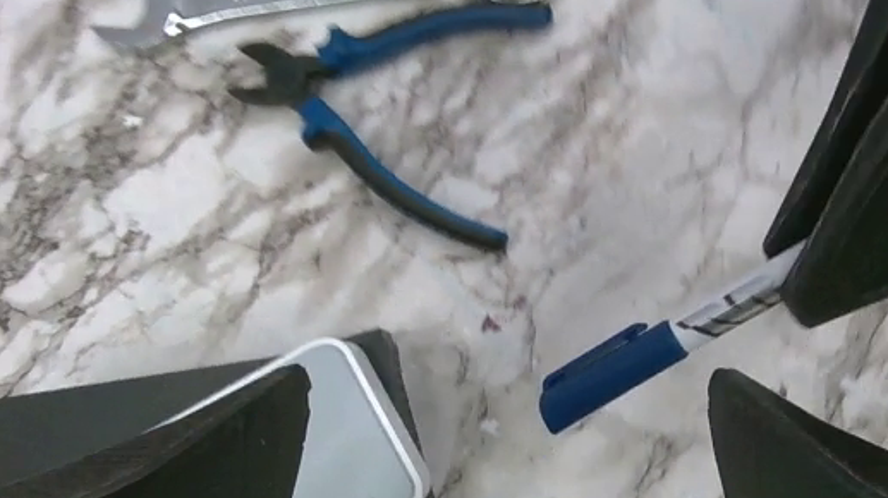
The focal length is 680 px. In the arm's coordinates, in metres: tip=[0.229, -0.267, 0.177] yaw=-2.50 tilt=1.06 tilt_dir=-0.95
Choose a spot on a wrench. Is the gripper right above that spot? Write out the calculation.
Wrench: pixel (179, 7)
Spot straight below the gripper: (506, 405)
Offset right in the picture ≈ -0.159 m
Offset up in the picture ≈ 0.188 m
Picture right, in the arm's axes = (cos(yaw), sin(yaw)) = (cos(-2.50), sin(-2.50)) = (-0.801, -0.598)
Picture up, in the arm's axes = (-sin(yaw), cos(yaw)) = (0.598, -0.801)
Move = offset right · picture right + offset up · picture up = -0.159 · (-0.801, -0.598) + 0.188 · (0.598, -0.801) = (0.240, -0.056) m
New position = tip + move = (0.229, -0.267) + (0.240, -0.056) = (0.469, -0.323) m
Distance to move = √(0.240² + (-0.056)²) = 0.246 m
Lined up (within 0.02 m)? 0.246 ≥ 0.02, so no
